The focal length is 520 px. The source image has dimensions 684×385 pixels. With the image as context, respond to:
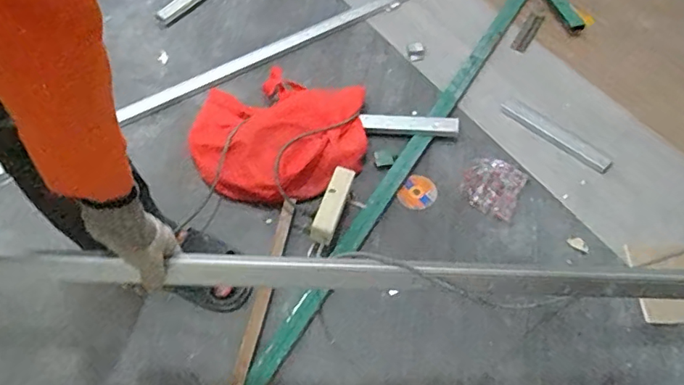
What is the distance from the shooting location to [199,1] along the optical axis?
1600 mm

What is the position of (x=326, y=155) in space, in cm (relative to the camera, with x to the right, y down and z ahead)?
(-3.5, -8.1, 113.7)

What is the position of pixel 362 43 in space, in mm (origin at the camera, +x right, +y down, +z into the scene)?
(54, -398, 1386)

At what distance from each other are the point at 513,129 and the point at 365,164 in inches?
14.44

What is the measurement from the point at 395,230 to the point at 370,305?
0.568ft

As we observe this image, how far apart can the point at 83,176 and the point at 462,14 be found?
47.01 inches

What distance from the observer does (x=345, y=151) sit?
1.151 meters

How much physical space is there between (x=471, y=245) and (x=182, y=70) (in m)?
0.875

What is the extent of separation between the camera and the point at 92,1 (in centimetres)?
38.4

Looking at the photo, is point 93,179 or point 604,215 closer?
point 93,179

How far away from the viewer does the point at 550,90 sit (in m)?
1.272

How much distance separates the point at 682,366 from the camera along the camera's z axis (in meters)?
0.905

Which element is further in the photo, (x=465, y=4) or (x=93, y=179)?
(x=465, y=4)

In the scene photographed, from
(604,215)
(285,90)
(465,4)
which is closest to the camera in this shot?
(604,215)

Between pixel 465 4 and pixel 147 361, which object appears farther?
pixel 465 4

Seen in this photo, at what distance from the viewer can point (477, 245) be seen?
1.067 meters

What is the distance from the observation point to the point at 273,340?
0.949 m

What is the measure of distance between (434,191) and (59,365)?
804 mm

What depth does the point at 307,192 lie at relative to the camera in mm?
1094

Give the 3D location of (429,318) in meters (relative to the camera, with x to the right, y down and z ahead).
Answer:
(0.160, 0.230, 0.961)

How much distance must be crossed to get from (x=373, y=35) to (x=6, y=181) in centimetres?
94.6

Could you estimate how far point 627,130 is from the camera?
1226 mm

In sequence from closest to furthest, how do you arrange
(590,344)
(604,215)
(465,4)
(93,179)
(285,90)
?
(93,179)
(590,344)
(604,215)
(285,90)
(465,4)
